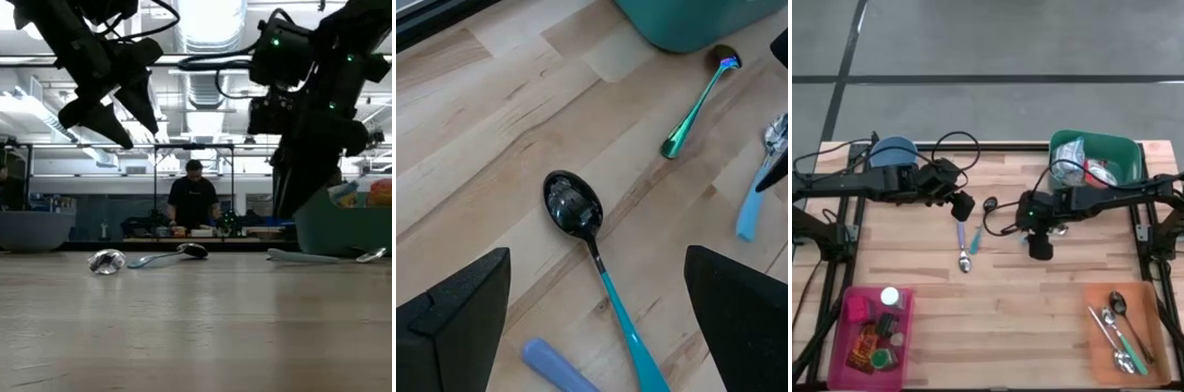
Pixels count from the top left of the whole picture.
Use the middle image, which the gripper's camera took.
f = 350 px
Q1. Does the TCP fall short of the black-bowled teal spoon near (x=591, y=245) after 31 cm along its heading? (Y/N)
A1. N.

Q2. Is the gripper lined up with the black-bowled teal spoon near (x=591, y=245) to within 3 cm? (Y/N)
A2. N.

